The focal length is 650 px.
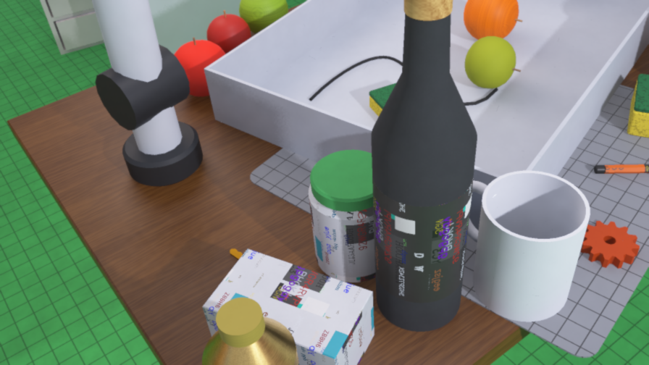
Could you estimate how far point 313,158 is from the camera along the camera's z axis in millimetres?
747

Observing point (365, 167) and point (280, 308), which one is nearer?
point (280, 308)

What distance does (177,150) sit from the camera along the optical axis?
72.8 cm

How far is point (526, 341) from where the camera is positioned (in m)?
1.29

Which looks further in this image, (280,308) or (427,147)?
(280,308)

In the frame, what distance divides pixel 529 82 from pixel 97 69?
1753 millimetres

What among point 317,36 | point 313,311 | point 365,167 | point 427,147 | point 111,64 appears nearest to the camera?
point 427,147

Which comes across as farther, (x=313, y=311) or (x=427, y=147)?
(x=313, y=311)

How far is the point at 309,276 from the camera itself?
54.3cm

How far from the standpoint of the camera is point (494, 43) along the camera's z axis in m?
0.79

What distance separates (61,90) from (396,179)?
1.93m

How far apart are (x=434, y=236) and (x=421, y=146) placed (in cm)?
8.2

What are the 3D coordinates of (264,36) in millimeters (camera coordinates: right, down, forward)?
(-78, -190, 842)

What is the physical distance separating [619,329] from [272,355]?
1.08 meters

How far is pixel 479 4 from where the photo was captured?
86.8cm

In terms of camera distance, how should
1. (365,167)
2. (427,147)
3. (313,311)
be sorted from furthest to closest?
(365,167), (313,311), (427,147)

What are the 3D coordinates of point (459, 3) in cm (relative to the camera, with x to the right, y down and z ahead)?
(21.0, -27.8, 100.9)

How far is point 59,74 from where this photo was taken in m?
2.21

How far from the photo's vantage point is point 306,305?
20.48 inches

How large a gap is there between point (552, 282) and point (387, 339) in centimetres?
14.6

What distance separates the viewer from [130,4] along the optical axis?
608 mm

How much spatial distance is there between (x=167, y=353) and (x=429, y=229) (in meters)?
0.26

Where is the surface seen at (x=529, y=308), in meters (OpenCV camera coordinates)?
(0.174, 0.107, 0.550)
